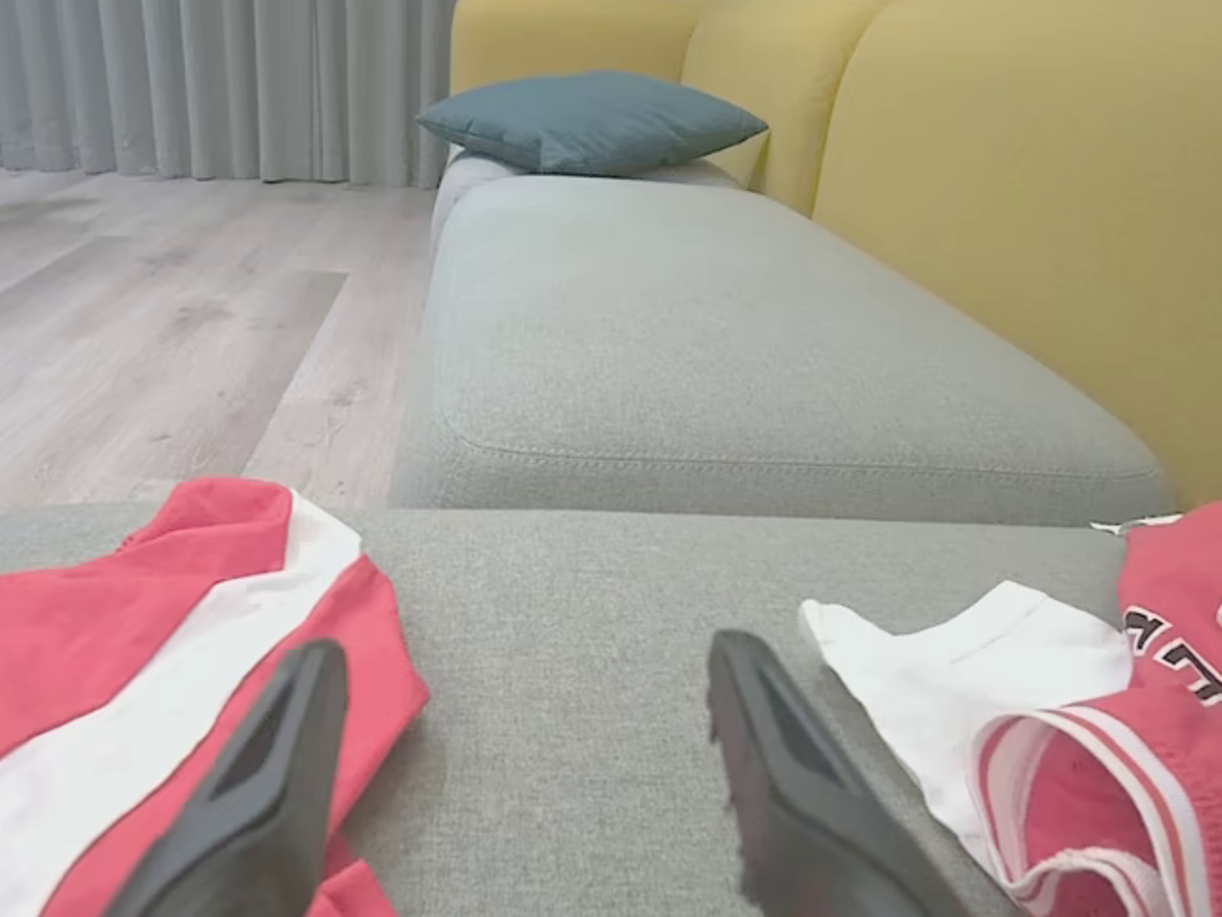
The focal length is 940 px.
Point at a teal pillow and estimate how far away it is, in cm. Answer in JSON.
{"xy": [560, 125], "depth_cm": 155.5}
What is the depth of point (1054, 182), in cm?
88.5
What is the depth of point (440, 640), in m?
0.34
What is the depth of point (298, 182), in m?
3.42
